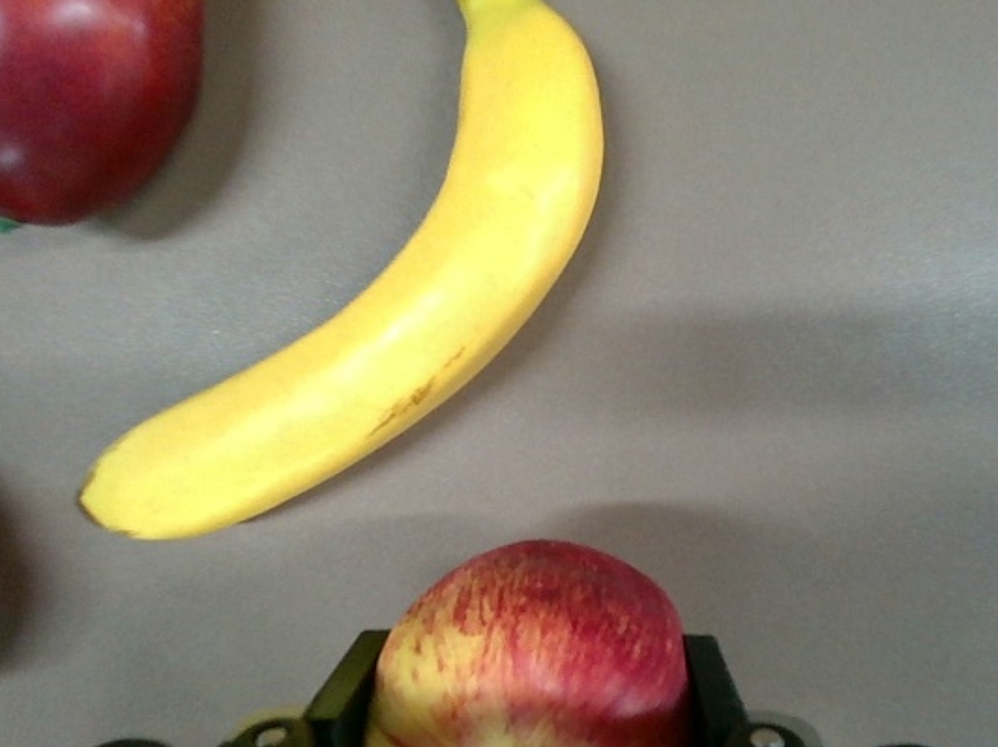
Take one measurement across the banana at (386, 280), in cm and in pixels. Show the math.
Physical span ≈ 16.0 cm
Opposite edges: (219, 528), (562, 21)
Apparent span = sqrt((562 - 219)^2 + (528 - 21)^2) = 612 px
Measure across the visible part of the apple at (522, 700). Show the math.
Physical span ≈ 5.7 cm
Opposite edges: (373, 700), (689, 700)
Apparent span = 689 - 373 = 316 px
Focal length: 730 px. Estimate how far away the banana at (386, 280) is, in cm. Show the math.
Distance = focal length * physical span / apparent span = 730 * 16.0 / 612 = 19.1 cm
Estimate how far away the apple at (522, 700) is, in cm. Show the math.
Distance = focal length * physical span / apparent span = 730 * 5.7 / 316 = 13.2 cm
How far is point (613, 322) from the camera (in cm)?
21.3
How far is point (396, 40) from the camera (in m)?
0.207
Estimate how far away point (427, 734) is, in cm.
12.4
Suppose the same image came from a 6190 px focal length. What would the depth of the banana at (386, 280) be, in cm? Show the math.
Distance = focal length * physical span / apparent span = 6190 * 16.0 / 612 = 161.8 cm
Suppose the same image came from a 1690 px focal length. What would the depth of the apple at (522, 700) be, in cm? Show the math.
Distance = focal length * physical span / apparent span = 1690 * 5.7 / 316 = 30.5 cm
